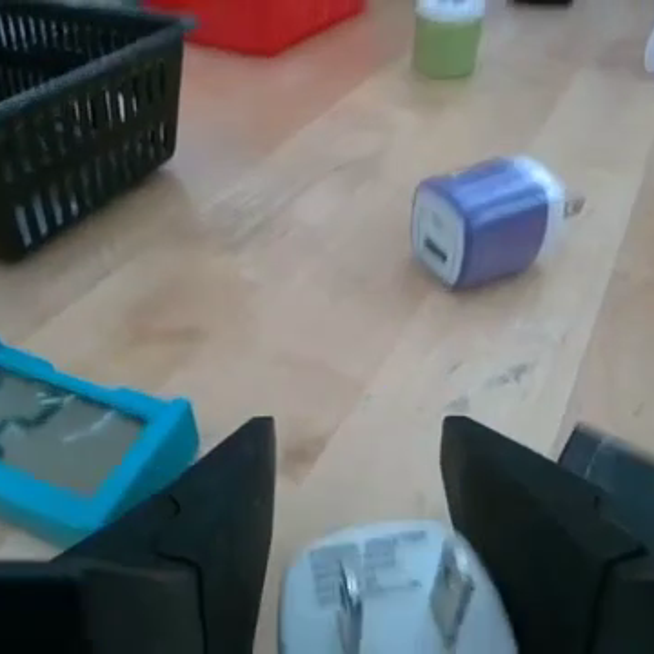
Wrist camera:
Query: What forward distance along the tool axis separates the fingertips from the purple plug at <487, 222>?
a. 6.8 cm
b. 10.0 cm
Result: a. 6.8 cm
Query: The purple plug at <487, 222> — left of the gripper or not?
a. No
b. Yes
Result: a. No
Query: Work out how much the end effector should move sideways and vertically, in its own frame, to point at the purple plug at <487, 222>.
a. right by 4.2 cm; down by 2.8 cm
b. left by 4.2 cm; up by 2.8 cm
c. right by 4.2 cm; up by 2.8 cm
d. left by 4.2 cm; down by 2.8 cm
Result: c. right by 4.2 cm; up by 2.8 cm
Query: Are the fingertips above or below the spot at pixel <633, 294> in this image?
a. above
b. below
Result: b. below
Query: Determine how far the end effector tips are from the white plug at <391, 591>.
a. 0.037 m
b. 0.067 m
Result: a. 0.037 m
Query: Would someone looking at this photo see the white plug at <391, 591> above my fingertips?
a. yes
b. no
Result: b. no
